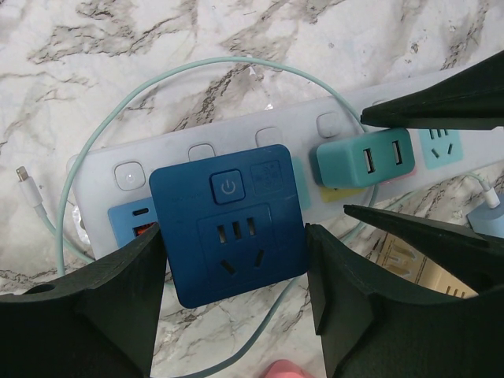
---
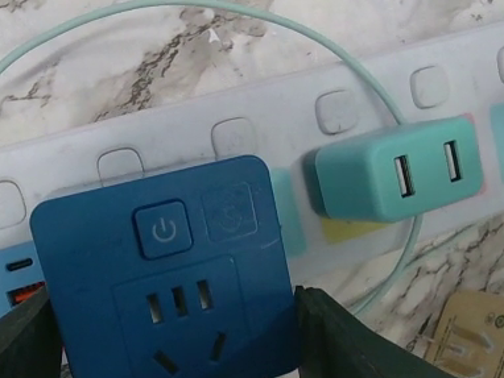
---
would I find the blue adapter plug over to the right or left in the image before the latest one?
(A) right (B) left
A

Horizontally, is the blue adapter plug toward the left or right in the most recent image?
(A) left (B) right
A

